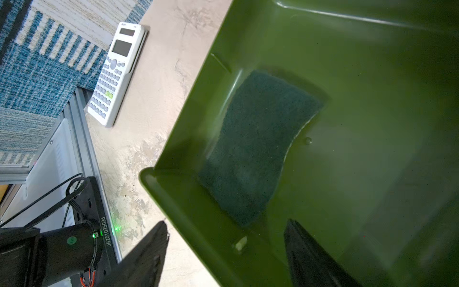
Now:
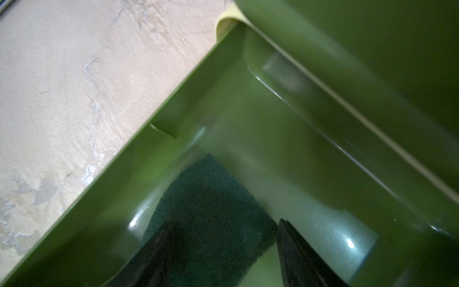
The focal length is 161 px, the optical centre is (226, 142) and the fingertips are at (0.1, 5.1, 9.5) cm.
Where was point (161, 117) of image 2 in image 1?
[216, 50]
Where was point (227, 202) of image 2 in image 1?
[270, 93]
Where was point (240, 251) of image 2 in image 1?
[285, 122]
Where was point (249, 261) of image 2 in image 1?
[293, 126]
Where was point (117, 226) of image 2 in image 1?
[204, 141]
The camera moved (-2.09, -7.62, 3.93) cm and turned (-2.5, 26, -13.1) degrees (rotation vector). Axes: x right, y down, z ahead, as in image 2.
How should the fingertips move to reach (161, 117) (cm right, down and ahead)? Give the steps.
Match in image 1: (216, 50)
Lens distortion: small, but non-square pixels can throw off triangulation
Depth ≈ 9.0 cm
Right of the camera = (x - centre x) · depth / focal length = (161 - 226) · 9.0 / 161 = -3.6 cm
Down from the camera = (y - centre y) · depth / focal length = (117 - 142) · 9.0 / 161 = -1.4 cm
From the fingertips = (right, down, depth) - fingertips = (-3.6, -1.4, 9.0) - (0.1, 5.1, 9.5) = (-3.7, -6.5, -0.5) cm
Between the fingers? no
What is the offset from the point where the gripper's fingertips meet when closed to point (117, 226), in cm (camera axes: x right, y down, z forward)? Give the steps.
Match in image 1: (204, 141)
Lens distortion: small
With the camera's turn undone = (204, 141) rotated by (2.5, -26, 13.1) degrees = (121, 118)
Shift in y = 118 - 226 = -108 px
Pixels from centre = 118 - 142 = -24 px
Depth = (focal length · move down - pixels from centre · move ahead) / shift = (161 · (-7.62) - (-24) · 3.93) / (-108) = (-1226.82 - (-94.32)) / (-108) = -1132.5 / (-108) = 10.5 cm
Right of the camera ≈ -7.1 cm
Down from the camera ≈ 5.2 cm
From the fingertips = (right, down, depth) - fingertips = (-7.1, 5.2, 10.5) - (0.1, 5.1, 9.5) = (-7.2, 0.1, 1.0) cm
Between the fingers? no
